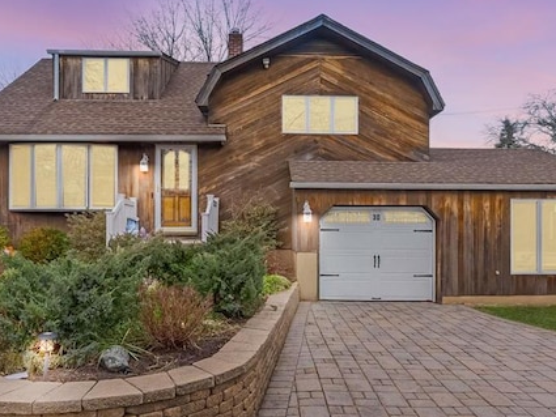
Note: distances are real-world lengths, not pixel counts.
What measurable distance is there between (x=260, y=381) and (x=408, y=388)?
163cm

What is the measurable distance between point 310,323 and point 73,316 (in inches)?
193

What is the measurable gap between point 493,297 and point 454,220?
1994 millimetres

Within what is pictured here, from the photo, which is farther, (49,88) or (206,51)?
(206,51)

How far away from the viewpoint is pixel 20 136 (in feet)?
37.6

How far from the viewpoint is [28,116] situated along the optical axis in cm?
1218

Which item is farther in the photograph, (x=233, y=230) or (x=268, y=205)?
(x=268, y=205)

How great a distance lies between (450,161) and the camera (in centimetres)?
1209

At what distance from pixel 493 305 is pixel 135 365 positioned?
29.2 ft

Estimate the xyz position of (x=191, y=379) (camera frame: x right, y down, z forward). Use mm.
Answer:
(-643, 1279, 3380)

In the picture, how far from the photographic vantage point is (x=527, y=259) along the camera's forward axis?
10.3 meters

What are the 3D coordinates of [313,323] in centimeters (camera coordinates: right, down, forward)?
(63, 204, 796)

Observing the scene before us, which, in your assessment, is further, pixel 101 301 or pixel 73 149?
pixel 73 149

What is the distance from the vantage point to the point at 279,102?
12.1 meters

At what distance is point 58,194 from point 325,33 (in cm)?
830

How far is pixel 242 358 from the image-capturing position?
3.91m

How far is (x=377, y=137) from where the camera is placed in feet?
40.0

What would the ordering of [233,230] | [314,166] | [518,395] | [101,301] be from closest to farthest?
[101,301], [518,395], [233,230], [314,166]

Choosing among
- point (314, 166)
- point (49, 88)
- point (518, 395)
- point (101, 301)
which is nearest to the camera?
point (101, 301)

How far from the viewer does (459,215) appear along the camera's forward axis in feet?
33.6

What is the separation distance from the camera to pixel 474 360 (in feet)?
19.1

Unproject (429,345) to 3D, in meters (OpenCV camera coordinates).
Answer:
(2.23, 2.00, 6.52)

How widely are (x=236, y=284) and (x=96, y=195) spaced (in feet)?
24.9
